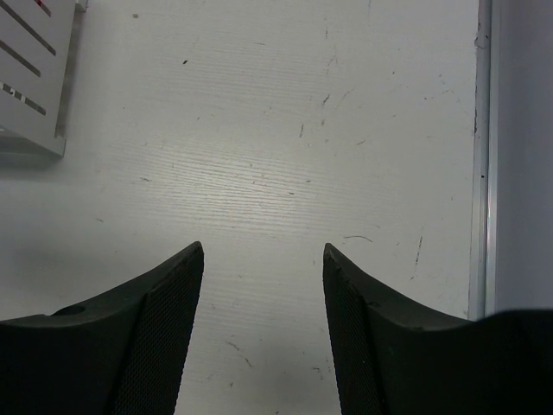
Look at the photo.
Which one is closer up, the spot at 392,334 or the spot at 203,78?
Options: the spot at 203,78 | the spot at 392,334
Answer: the spot at 392,334
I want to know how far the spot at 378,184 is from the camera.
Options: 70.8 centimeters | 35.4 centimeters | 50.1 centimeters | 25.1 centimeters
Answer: 35.4 centimeters
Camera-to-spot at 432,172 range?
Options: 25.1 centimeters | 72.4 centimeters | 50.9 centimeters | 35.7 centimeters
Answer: 35.7 centimeters
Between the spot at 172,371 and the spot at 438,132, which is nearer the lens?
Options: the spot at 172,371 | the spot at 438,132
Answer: the spot at 172,371
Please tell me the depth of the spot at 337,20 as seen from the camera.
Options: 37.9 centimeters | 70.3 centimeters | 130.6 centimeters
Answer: 37.9 centimeters
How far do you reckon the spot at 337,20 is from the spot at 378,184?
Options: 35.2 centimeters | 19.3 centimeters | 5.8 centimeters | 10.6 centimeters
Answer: 19.3 centimeters
